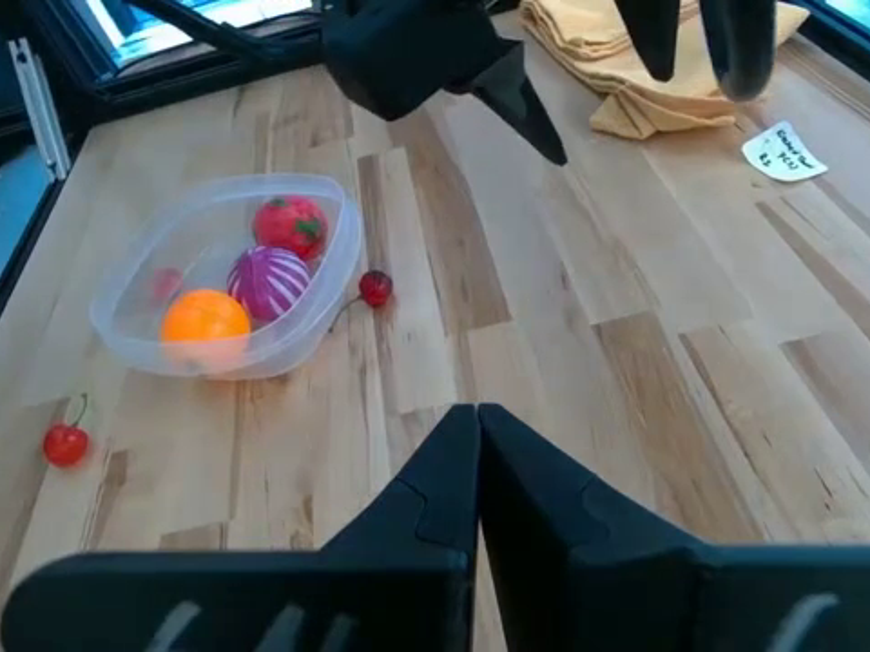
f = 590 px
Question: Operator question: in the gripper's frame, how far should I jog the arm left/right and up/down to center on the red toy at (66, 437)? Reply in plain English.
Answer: To line the gripper up with the red toy at (66, 437) in its own frame, it should move 23.4 cm to the left and 13.5 cm down.

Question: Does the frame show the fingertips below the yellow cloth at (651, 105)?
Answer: Yep.

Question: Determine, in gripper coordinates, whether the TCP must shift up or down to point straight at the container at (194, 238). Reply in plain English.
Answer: To aim directly at the container at (194, 238), the end effector must shift, in its own frame, down.

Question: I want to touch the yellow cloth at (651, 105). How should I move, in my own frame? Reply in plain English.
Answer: 16.5 cm to the right, 5.7 cm up and 39.5 cm forward in the hand's frame.

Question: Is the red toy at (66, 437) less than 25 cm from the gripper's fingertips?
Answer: nope

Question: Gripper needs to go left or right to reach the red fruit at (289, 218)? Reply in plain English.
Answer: Left for the red fruit at (289, 218).

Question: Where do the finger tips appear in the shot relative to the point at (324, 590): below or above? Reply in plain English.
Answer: In the shot, the finger tips are above the point at (324, 590).

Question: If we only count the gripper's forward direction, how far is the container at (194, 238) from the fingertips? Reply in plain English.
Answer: About 36.6 cm, forward only.

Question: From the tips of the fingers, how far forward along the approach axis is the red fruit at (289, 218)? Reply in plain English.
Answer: Roughly 32.3 cm ahead of the tips.

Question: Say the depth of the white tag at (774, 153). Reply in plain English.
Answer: Close to 42.5 cm.

